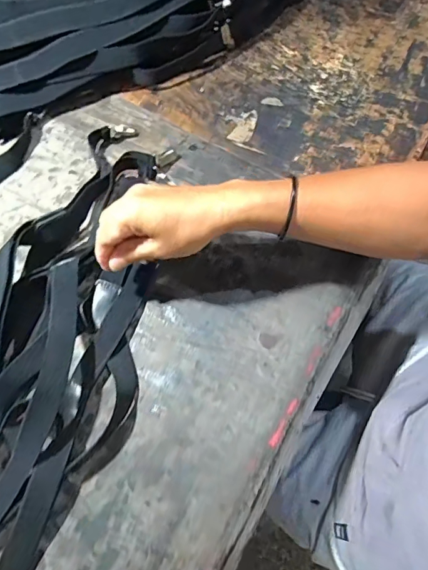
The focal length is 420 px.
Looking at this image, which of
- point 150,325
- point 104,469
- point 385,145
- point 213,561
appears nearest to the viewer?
point 213,561

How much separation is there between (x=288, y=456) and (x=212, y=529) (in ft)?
0.69

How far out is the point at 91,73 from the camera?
1.722 feet

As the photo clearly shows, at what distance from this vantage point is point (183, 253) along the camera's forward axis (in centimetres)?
38.6

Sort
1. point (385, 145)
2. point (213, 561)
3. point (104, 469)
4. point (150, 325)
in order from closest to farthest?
1. point (213, 561)
2. point (104, 469)
3. point (150, 325)
4. point (385, 145)

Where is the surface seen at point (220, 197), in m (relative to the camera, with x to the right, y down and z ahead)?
(0.007, -0.076, 0.370)

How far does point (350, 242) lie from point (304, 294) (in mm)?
85

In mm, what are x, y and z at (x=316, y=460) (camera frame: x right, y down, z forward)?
(134, 227, 530)

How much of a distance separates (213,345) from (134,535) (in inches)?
7.31

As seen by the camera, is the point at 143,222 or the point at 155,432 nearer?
the point at 143,222

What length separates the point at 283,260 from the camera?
1.538 ft

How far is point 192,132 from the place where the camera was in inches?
21.18

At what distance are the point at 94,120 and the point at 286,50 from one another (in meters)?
0.27

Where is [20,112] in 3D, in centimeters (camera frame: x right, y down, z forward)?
(-23.7, -21.3, 53.9)

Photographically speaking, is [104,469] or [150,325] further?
[150,325]

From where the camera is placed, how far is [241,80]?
561 mm

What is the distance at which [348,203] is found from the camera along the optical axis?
13.74 inches

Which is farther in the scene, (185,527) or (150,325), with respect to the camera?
(150,325)

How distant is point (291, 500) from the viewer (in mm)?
527

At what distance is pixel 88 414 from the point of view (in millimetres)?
418

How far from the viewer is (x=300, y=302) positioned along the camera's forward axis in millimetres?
437

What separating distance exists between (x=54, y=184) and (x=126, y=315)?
20.0 cm

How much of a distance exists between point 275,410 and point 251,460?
0.05 meters
